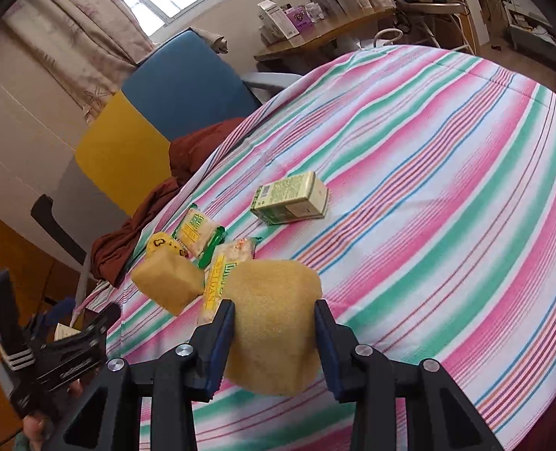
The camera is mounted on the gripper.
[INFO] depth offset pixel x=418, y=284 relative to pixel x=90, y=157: -618 mm
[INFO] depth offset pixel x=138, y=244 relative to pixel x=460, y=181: 239 mm
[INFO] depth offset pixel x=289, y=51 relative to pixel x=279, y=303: 562 mm
